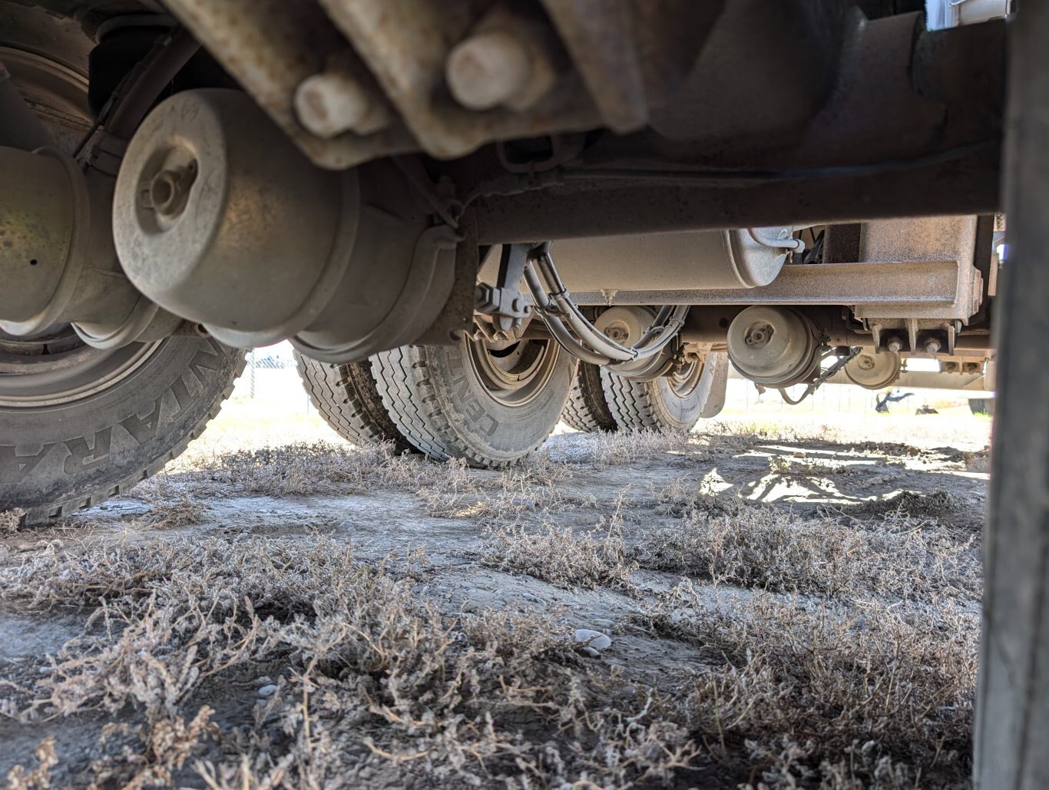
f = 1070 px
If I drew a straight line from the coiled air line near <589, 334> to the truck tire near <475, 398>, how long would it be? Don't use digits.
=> One hundred twenty-three centimetres
